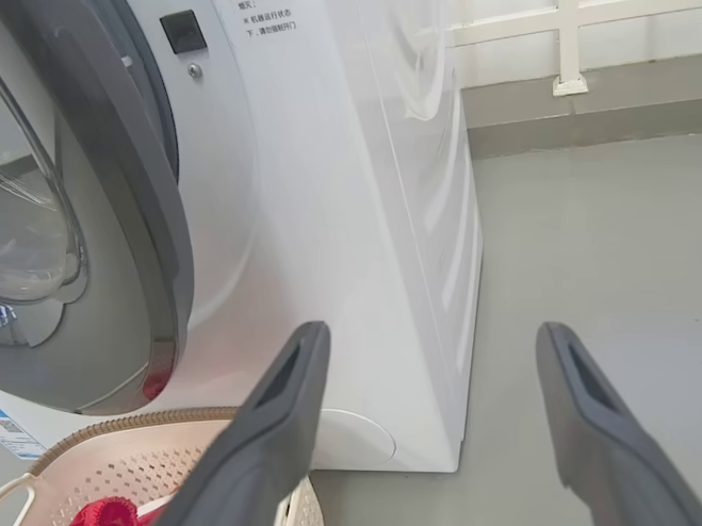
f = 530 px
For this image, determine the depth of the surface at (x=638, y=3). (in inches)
34.0 inches

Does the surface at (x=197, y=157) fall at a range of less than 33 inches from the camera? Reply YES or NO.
YES

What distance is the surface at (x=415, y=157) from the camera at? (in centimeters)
40.9 centimeters

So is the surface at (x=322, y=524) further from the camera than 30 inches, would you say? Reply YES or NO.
NO

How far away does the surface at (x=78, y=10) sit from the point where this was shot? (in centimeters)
21.1 centimeters

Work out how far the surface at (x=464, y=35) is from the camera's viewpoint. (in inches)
36.9 inches

